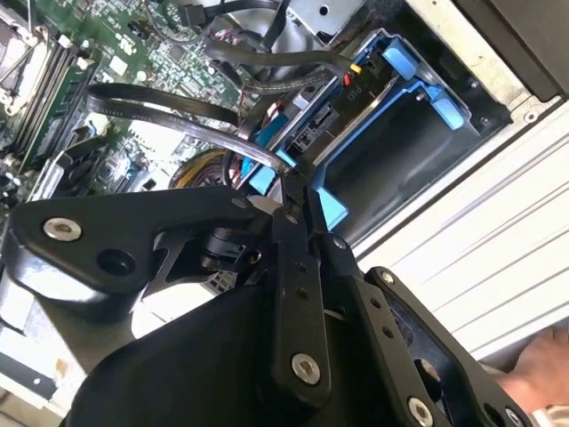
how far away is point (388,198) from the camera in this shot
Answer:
Point (388,198) appears at a camera distance of 8.0 inches.
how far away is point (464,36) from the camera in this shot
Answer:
Point (464,36) appears at a camera distance of 5.3 inches.
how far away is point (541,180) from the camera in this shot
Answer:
Point (541,180) appears at a camera distance of 12.4 inches.
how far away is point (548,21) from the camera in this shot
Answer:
Point (548,21) appears at a camera distance of 5.0 inches.
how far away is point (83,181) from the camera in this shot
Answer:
Point (83,181) appears at a camera distance of 13.7 inches.
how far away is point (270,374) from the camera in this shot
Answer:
Point (270,374) appears at a camera distance of 2.4 inches.
